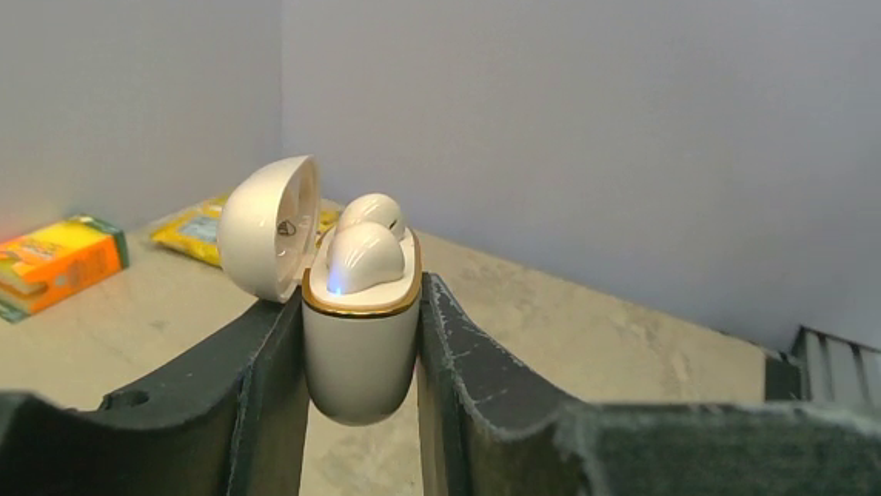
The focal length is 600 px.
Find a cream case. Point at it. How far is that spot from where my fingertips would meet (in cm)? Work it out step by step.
Where the fingertips would meet: at (364, 290), depth ≈ 14.8 cm
Cream case: at (362, 278), depth ≈ 11.3 cm
Ahead = object depth - fingertip depth = 11.3 - 14.8 = -3.5 cm
Right of the fingertips ≈ 0.2 cm
Down from the fingertips ≈ -0.8 cm
Distance = sqrt(ahead^2 + right^2 + down^2) = sqrt((-3.5)^2 + 0.2^2 + (-0.8)^2) = 3.6 cm
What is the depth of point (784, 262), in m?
0.636
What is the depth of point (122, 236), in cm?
65.2
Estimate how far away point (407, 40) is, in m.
0.785
